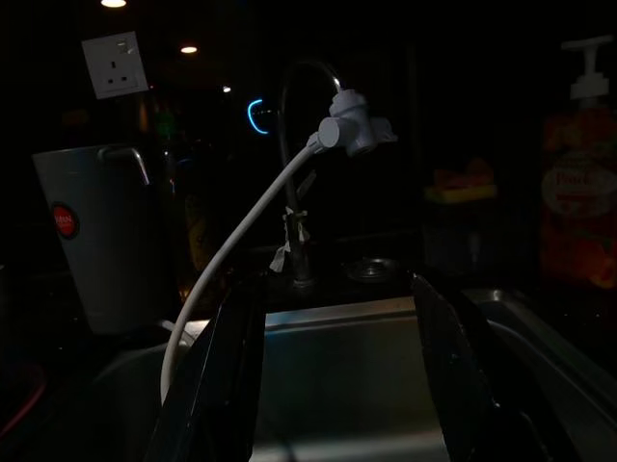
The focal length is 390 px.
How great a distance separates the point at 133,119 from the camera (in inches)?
23.12

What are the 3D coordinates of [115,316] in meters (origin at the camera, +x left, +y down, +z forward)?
(0.251, 0.119, 0.505)

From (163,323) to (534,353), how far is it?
0.461 metres

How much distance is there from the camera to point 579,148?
426 millimetres

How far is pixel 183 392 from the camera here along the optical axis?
65 millimetres

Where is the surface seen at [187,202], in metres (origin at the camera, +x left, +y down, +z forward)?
(0.167, -0.032, 0.540)

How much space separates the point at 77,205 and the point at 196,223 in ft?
0.485

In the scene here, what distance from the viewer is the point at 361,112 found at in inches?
15.24

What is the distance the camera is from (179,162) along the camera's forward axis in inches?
21.24

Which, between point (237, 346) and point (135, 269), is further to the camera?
point (135, 269)

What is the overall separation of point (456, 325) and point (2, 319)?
748 mm

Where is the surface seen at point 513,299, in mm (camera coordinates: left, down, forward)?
(-264, 95, 493)

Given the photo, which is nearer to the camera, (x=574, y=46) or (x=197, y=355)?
(x=197, y=355)

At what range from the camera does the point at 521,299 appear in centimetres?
47.8

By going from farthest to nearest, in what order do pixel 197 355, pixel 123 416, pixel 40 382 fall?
pixel 123 416 → pixel 40 382 → pixel 197 355

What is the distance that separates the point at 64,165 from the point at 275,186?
25.3 centimetres

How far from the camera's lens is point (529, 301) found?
18.02 inches

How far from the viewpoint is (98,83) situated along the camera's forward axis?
22.74 inches

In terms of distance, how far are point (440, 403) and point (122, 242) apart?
18.93 inches

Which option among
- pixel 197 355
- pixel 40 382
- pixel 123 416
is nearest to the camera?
pixel 197 355

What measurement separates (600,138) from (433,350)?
1.461 ft

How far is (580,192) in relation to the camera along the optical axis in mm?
432

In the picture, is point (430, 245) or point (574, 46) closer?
point (574, 46)
